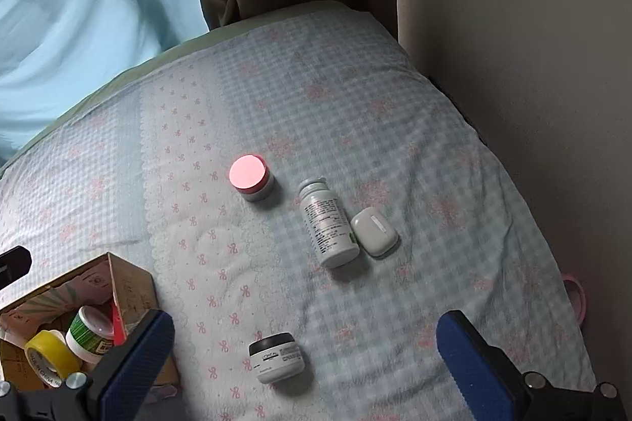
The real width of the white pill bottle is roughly 4.6 centimetres.
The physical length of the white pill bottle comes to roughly 11.3 centimetres.
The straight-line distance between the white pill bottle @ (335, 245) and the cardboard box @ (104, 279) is 31.8 centimetres.
